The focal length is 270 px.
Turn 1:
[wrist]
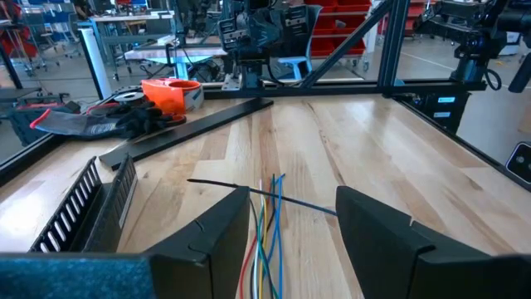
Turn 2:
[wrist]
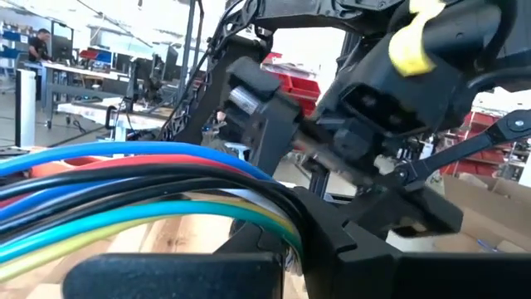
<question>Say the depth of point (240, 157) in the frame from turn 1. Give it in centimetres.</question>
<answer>From the lens, point (240, 157) in the frame from turn 1 is about 45.2 cm away.</answer>
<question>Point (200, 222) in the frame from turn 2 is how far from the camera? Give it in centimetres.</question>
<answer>Point (200, 222) in the frame from turn 2 is at a depth of 51.3 cm.</answer>
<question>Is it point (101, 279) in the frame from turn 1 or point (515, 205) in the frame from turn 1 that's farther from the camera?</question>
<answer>Between point (101, 279) in the frame from turn 1 and point (515, 205) in the frame from turn 1, the object deeper in the scene is point (515, 205) in the frame from turn 1.</answer>
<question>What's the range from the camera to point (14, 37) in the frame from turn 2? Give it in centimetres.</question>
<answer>The picture puts point (14, 37) in the frame from turn 2 at a depth of 365.7 cm.</answer>
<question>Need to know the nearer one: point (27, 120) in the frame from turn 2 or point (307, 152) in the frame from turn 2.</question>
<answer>Of point (27, 120) in the frame from turn 2 and point (307, 152) in the frame from turn 2, the one in front from the camera's view is point (307, 152) in the frame from turn 2.</answer>
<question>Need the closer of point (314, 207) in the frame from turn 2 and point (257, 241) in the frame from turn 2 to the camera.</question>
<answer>Out of point (314, 207) in the frame from turn 2 and point (257, 241) in the frame from turn 2, closest to the camera is point (257, 241) in the frame from turn 2.</answer>
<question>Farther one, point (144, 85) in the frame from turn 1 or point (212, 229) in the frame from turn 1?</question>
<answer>For point (144, 85) in the frame from turn 1 versus point (212, 229) in the frame from turn 1, the deeper object is point (144, 85) in the frame from turn 1.</answer>
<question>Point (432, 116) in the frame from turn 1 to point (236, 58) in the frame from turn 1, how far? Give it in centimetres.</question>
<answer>Point (236, 58) in the frame from turn 1 lies at a distance from point (432, 116) in the frame from turn 1 of about 57.7 cm.</answer>
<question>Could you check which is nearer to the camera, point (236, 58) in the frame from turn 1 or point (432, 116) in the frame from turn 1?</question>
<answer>Point (236, 58) in the frame from turn 1 and point (432, 116) in the frame from turn 1 differ in depth, and the closer of them is point (236, 58) in the frame from turn 1.</answer>
